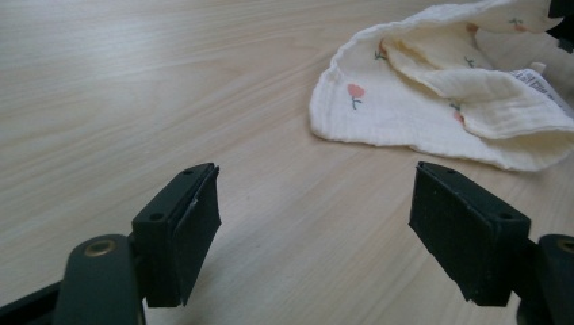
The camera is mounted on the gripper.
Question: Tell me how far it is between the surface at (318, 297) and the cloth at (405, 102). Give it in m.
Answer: 0.171 m

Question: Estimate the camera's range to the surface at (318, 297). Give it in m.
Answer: 0.128 m

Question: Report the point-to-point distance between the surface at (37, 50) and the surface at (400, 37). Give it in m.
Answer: 0.267 m

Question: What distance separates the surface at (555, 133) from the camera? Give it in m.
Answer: 0.207 m

